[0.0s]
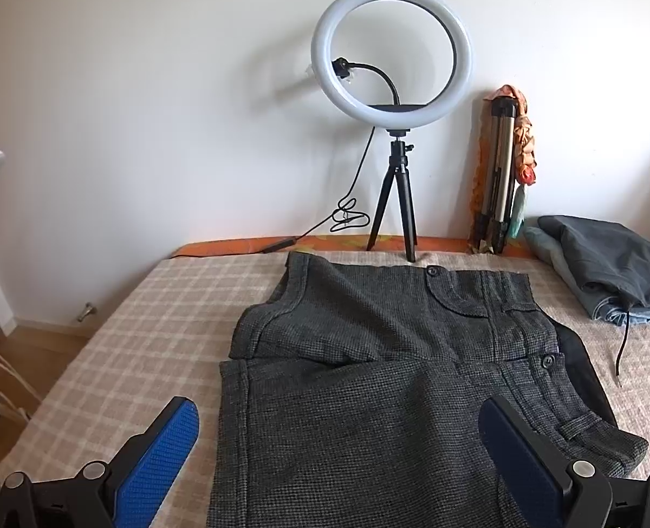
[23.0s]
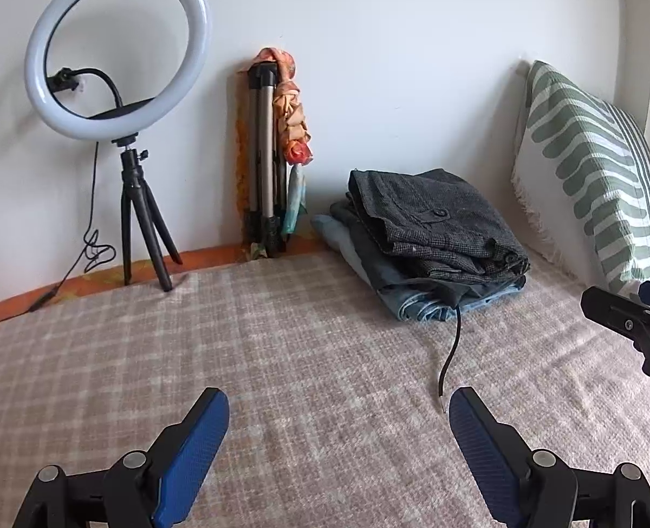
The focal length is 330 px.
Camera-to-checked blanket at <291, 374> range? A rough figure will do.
32 centimetres
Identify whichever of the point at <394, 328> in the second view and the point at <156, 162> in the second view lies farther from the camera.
the point at <156, 162> in the second view
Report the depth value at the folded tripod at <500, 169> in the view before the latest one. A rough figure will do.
52 centimetres
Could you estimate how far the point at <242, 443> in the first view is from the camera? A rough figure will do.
25 centimetres
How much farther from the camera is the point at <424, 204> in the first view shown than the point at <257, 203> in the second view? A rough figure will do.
13 centimetres
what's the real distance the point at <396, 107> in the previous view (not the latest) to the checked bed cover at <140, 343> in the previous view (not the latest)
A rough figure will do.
53 centimetres
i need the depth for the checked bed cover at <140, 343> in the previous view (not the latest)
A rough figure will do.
43 centimetres
